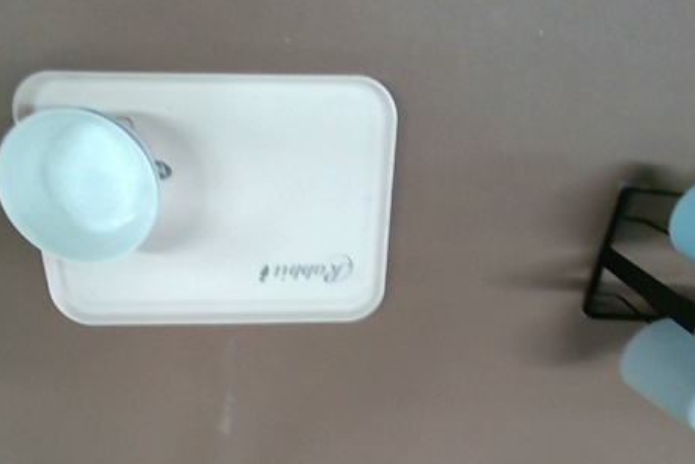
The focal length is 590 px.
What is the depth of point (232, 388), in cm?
60.5
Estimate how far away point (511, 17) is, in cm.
46.4
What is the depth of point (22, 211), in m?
0.458
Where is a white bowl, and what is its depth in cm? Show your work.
Location: (75, 174)
Edges: (76, 109), (76, 261)
Span in the image = 261 - 109 = 152 px
Physical span ≈ 11.8 cm
Distance from the camera = focal length × physical span / span in the image = 590 × 11.8 / 152 = 45.8 cm
